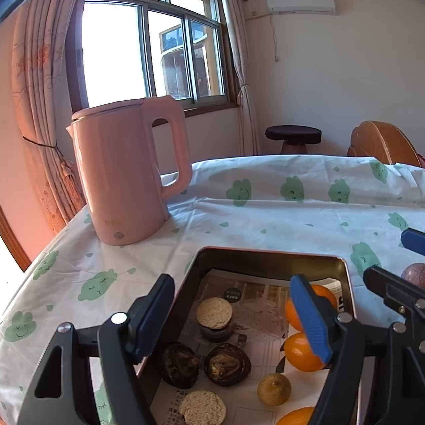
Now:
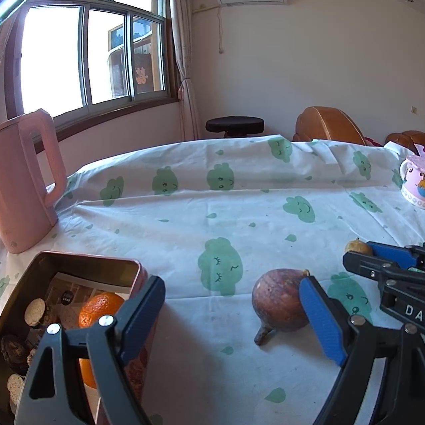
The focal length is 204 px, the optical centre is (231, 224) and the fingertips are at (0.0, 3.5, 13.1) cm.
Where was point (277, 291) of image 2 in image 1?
[422, 275]
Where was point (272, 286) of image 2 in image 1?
[419, 272]
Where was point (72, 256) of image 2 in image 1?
[259, 253]
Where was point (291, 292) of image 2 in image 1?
out of view
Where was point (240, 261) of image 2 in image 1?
[378, 260]
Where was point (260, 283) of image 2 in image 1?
[410, 272]
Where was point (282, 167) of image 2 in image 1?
[382, 187]
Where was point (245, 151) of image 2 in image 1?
[355, 171]
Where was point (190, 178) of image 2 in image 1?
[315, 189]
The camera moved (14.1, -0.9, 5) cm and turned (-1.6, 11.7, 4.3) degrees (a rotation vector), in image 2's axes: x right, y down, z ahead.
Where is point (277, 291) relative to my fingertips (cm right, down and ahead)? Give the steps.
Same point in image 1: (422, 275)
Lens distortion: too large to triangulate
Estimated depth ≈ 12.6 cm
Right of the camera ≈ 3.0 cm
Down from the camera ≈ 4.4 cm
From the fingertips = (right, down, depth) - fingertips = (3.0, 4.4, 12.6) - (0.0, 3.5, 13.1) = (3.0, 0.9, -0.5) cm
Would the fingertips close on that exact spot? maybe
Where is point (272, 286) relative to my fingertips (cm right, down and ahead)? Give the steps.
Same point in image 1: (419, 272)
Lens distortion: too large to triangulate
Estimated depth ≈ 13.0 cm
Right of the camera ≈ 2.7 cm
Down from the camera ≈ 4.1 cm
From the fingertips = (right, down, depth) - fingertips = (2.7, 4.1, 13.0) - (0.0, 3.5, 13.1) = (2.7, 0.6, -0.1) cm
Would the fingertips close on that exact spot? maybe
